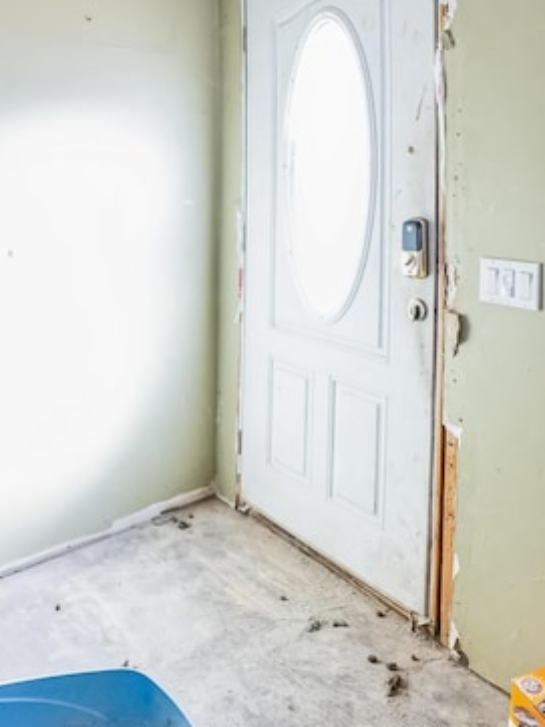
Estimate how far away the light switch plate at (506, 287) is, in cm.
192.8
